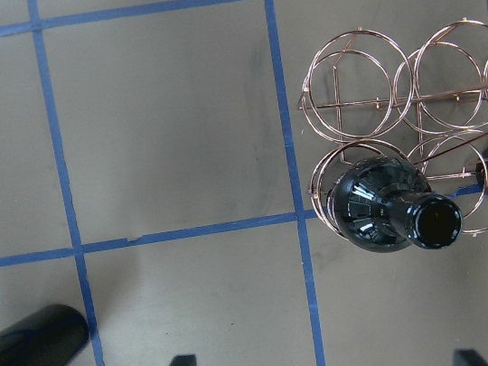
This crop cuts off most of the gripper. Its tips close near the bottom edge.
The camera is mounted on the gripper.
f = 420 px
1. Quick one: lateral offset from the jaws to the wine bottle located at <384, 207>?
Should be 46mm to the right.
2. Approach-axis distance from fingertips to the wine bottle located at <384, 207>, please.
Around 107mm forward.
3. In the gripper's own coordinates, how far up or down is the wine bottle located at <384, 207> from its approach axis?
The gripper should go 49mm up.
